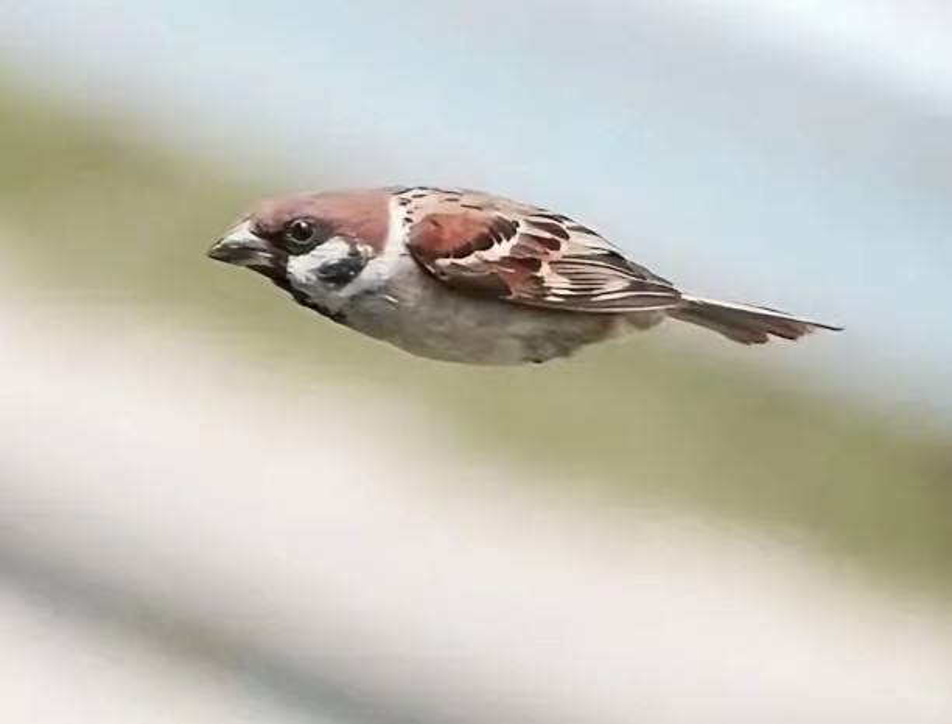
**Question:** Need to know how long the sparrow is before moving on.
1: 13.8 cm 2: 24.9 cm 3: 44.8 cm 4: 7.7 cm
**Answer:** 1

